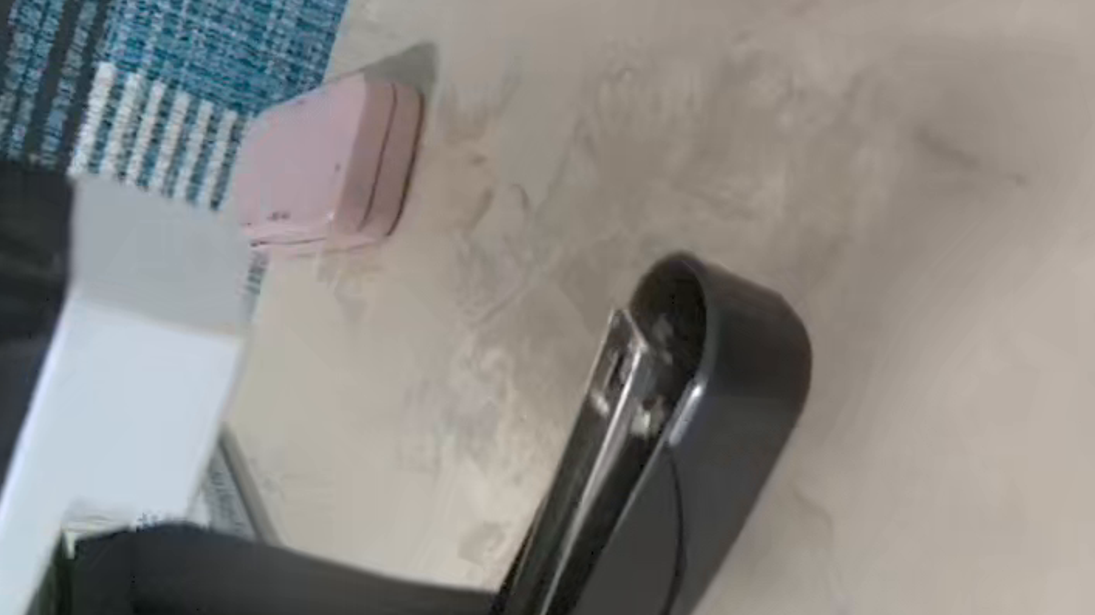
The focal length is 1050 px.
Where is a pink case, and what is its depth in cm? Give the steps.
Pixel: (326, 164)
Edge pixels: (305, 252), (342, 79)
Apparent size = sqrt((342 - 305)^2 + (252 - 79)^2) = 177 px
Actual size ≈ 7.4 cm
Distance = focal length * actual size / apparent size = 1050 * 7.4 / 177 = 43.9 cm
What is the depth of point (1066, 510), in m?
0.187
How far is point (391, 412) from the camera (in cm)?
41.7
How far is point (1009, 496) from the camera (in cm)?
19.7
